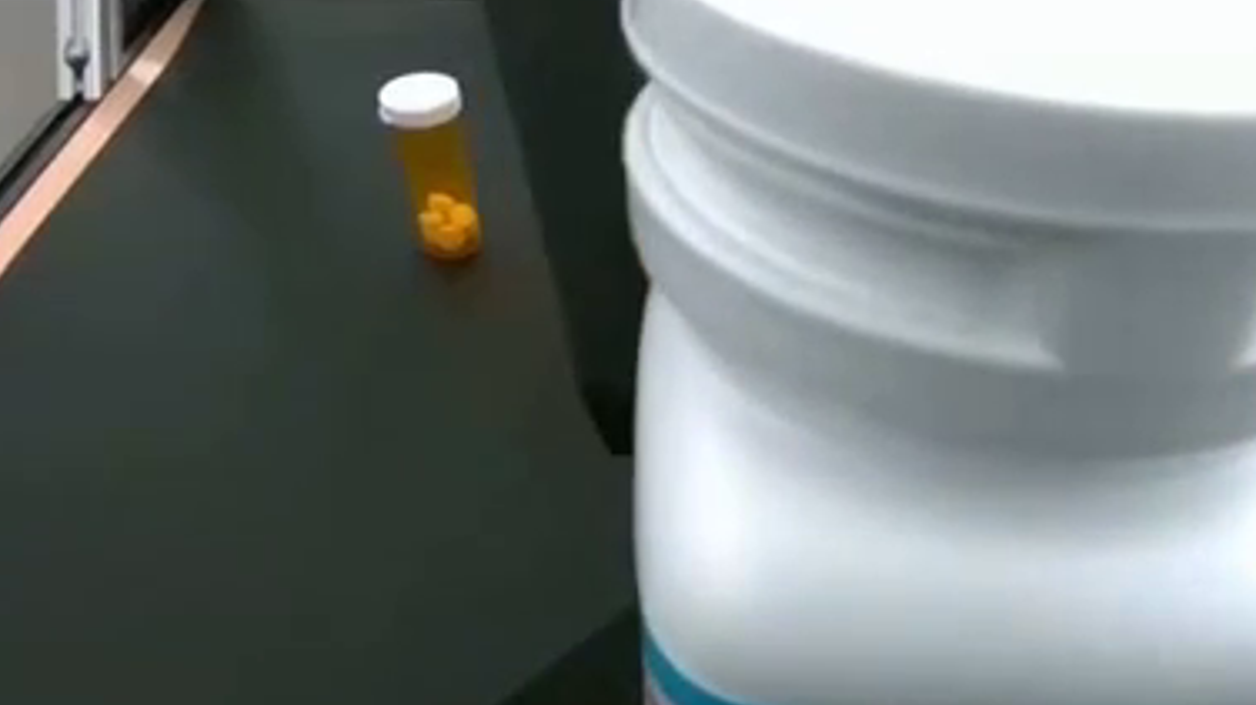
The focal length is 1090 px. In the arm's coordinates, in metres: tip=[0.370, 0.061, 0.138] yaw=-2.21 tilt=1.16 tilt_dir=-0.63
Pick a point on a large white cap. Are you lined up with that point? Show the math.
Large white cap: at (1030, 28)
Going straight down, the gripper lands: below the image
Error right in the image ≈ 0.002 m
Error up in the image ≈ -0.018 m (measured in the arm's xy plane; from this camera angle, the point appears above the landing spot)
Image right, in the arm's axes = (cos(yaw), sin(yaw)) = (cos(-2.21), sin(-2.21)) = (-0.597, -0.803)
Image up, in the arm's axes = (-sin(yaw), cos(yaw)) = (0.803, -0.597)
Move = error right × image right + error up × image up = 0.002 × (-0.597, -0.803) + (-0.018) × (0.803, -0.597) = (-0.016, 0.009) m
New position = tip + move = (0.370, 0.061) + (-0.016, 0.009) = (0.354, 0.070) m
Distance to move = √((-0.016)² + 0.009²) = 0.018 m
Lined up (within 0.02 m)? 0.018 < 0.02, so yes
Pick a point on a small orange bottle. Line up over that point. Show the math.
Small orange bottle: at (422, 95)
Going straight down, the gripper lands: below the image
Error right in the image ≈ -0.123 m
Error up in the image ≈ 0.276 m
Image right, in the arm's axes = (cos(yaw), sin(yaw)) = (cos(-2.21), sin(-2.21)) = (-0.597, -0.803)
Image up, in the arm's axes = (-sin(yaw), cos(yaw)) = (0.803, -0.597)
Move = error right × image right + error up × image up = -0.123 × (-0.597, -0.803) + 0.276 × (0.803, -0.597) = (0.295, -0.066) m
New position = tip + move = (0.370, 0.061) + (0.295, -0.066) = (0.665, -0.005) m
Distance to move = √(0.295² + (-0.066)²) = 0.302 m
Already lined up (within 0.02 m)? 0.302 ≥ 0.02, so no
